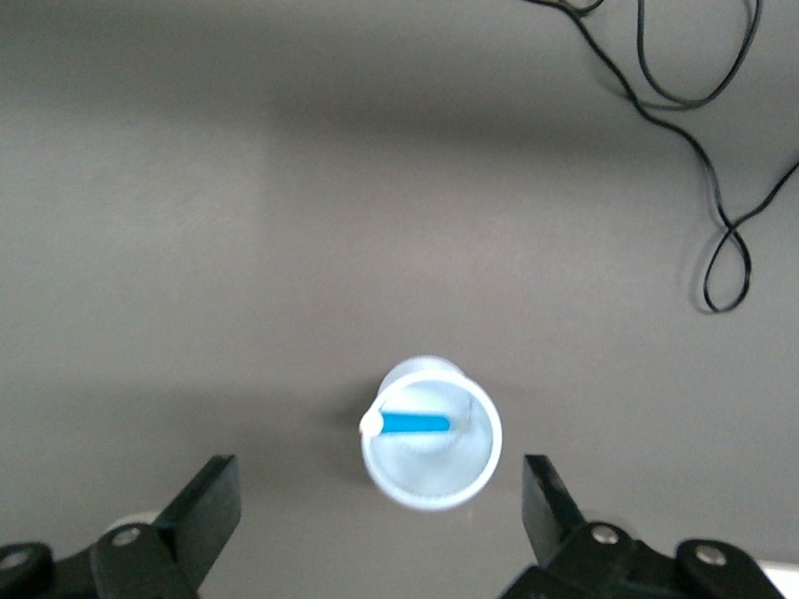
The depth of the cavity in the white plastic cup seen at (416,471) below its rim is 90 millimeters.
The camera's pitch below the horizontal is 89 degrees.
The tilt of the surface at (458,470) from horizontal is 89 degrees.
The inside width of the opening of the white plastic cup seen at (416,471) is 82 millimeters.
